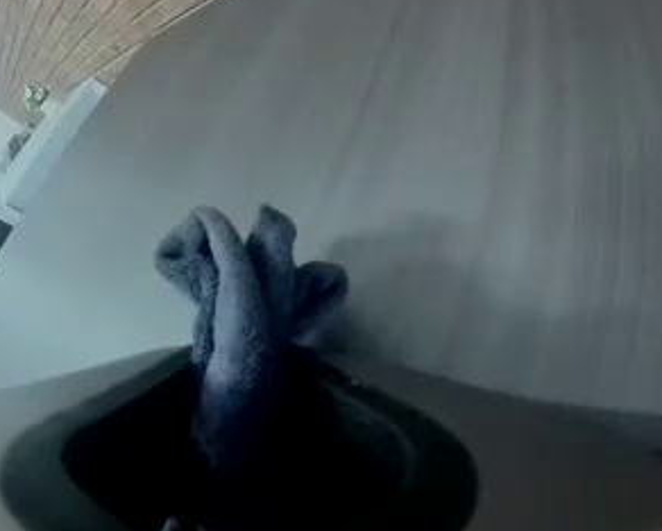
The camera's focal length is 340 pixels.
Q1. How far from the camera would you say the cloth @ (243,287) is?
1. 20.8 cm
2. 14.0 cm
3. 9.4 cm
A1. 3

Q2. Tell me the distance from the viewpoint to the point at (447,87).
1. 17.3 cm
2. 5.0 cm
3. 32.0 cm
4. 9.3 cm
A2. 1

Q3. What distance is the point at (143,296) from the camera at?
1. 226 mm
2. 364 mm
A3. 1

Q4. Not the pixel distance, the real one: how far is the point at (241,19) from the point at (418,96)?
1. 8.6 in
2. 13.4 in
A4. 2

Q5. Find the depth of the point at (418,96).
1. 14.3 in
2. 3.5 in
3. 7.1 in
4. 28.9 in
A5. 3

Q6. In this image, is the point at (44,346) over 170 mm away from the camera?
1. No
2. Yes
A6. 2

